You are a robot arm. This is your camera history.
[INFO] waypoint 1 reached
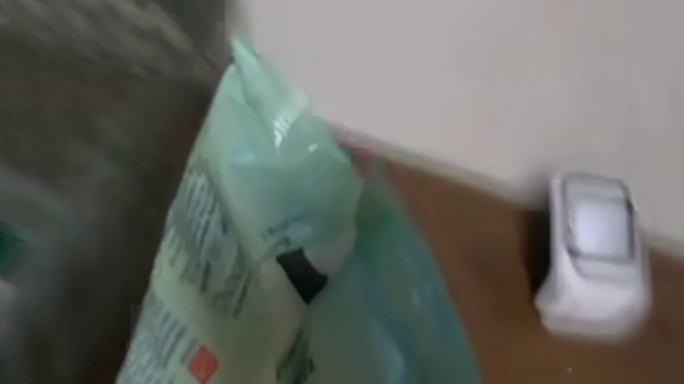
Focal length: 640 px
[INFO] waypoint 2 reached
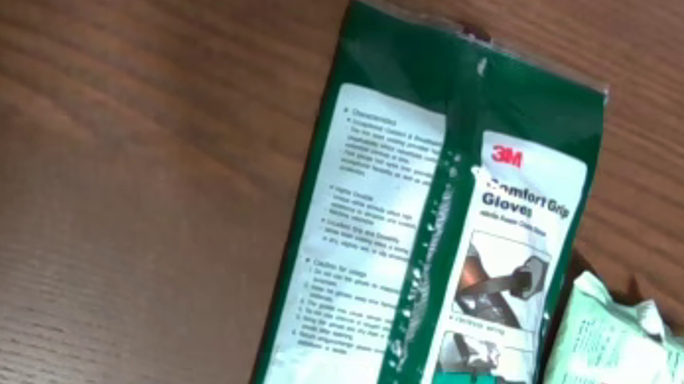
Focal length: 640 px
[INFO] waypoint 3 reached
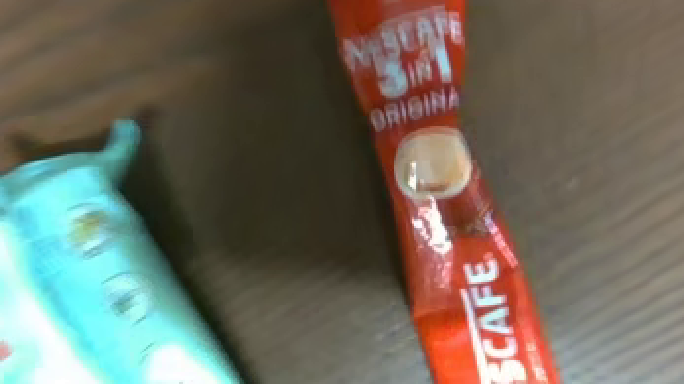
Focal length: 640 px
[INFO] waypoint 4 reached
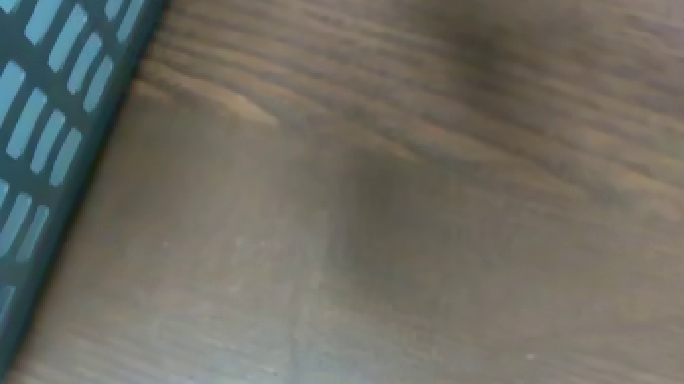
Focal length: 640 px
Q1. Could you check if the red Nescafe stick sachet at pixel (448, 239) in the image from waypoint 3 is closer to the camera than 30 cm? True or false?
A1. True

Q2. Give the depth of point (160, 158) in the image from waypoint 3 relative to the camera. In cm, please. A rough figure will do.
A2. 18

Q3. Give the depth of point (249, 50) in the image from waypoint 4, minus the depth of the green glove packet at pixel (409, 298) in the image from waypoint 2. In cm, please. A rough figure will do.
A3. 6

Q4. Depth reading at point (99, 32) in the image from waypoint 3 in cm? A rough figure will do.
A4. 19

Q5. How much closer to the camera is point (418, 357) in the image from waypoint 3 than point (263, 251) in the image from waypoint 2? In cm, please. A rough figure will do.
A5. 12

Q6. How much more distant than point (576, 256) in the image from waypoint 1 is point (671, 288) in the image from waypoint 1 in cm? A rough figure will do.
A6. 10

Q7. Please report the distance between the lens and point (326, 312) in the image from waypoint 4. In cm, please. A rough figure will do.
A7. 31

